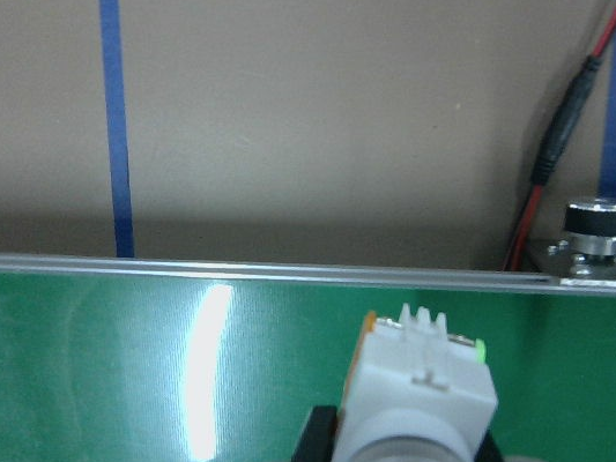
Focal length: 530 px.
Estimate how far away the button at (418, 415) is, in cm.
13.1
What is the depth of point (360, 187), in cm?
26.1
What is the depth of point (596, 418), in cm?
20.4
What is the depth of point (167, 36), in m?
0.256
